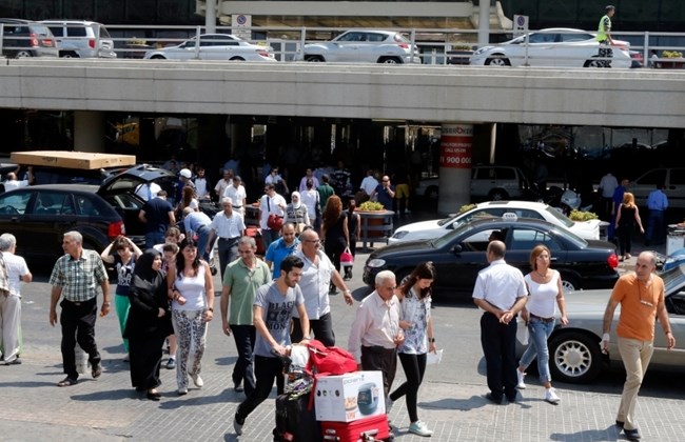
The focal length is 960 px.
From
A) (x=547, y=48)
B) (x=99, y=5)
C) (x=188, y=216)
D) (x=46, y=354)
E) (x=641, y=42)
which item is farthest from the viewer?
(x=99, y=5)

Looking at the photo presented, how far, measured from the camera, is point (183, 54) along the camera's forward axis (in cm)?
2819

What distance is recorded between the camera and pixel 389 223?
19938mm

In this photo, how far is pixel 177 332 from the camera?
30.6ft

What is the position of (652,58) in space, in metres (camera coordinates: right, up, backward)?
(7.81, 4.10, -24.19)

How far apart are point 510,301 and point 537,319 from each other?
616 millimetres

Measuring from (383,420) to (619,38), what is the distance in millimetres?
33200

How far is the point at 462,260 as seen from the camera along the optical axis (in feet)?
48.6

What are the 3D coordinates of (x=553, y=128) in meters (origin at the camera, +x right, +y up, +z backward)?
(7.48, 3.26, -34.00)

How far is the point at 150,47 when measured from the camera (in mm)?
30031

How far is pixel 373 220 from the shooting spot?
1980 cm

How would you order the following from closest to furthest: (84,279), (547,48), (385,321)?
(385,321) → (84,279) → (547,48)

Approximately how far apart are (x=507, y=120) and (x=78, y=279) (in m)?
16.4

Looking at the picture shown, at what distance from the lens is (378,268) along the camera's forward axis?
48.8 ft

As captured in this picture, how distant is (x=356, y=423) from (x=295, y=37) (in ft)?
127

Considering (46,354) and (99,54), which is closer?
(46,354)

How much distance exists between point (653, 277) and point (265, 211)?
9725 millimetres

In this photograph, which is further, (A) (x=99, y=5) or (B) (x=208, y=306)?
(A) (x=99, y=5)

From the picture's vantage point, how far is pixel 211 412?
354 inches

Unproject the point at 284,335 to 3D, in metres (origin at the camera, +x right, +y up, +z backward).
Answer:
(-0.51, -0.99, -8.31)

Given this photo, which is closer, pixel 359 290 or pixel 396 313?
pixel 396 313

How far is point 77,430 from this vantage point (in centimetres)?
845

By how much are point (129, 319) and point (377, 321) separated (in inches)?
105
